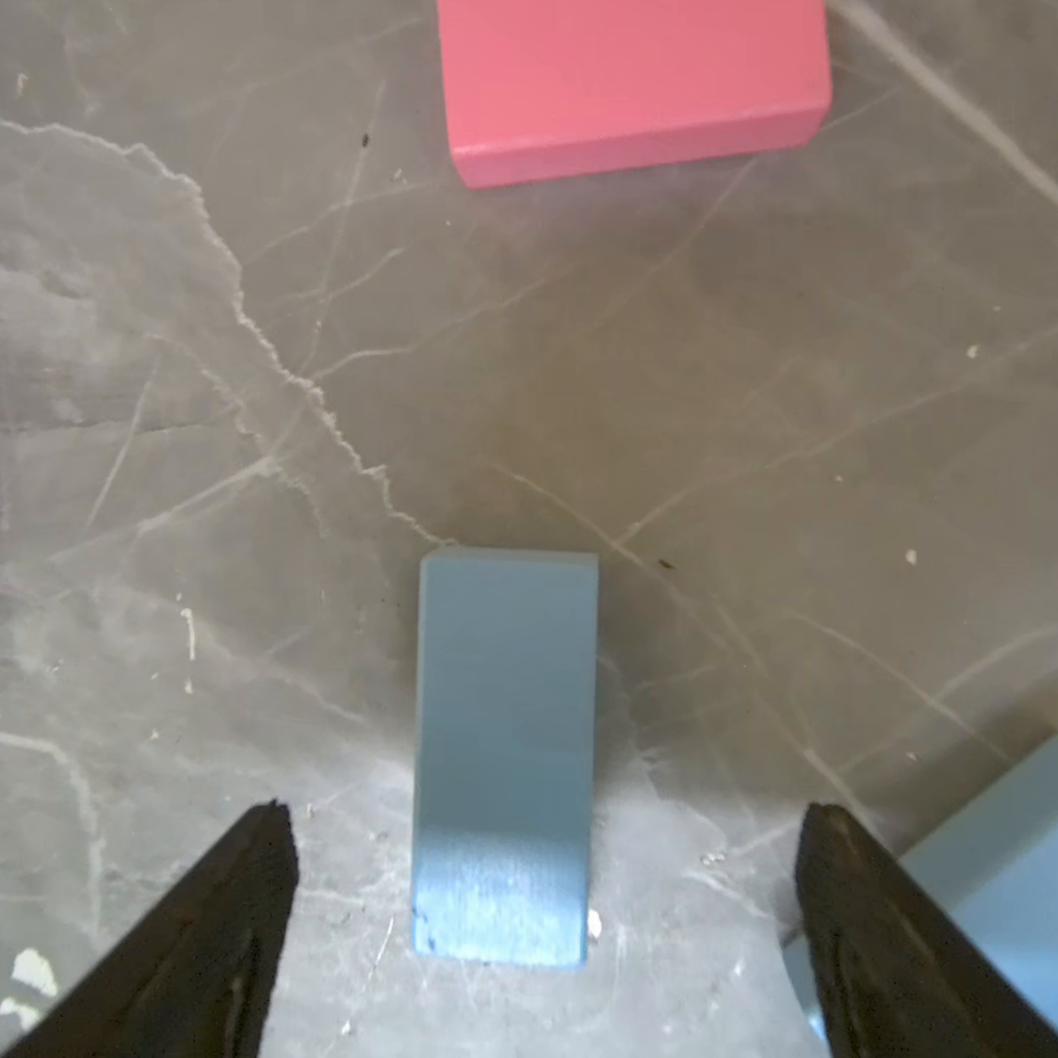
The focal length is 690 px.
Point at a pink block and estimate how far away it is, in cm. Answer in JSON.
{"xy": [636, 53], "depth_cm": 10.9}
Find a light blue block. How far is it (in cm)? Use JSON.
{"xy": [507, 615], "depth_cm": 10.7}
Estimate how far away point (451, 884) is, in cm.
10.6
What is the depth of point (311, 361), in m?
0.128
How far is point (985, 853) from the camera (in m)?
0.110
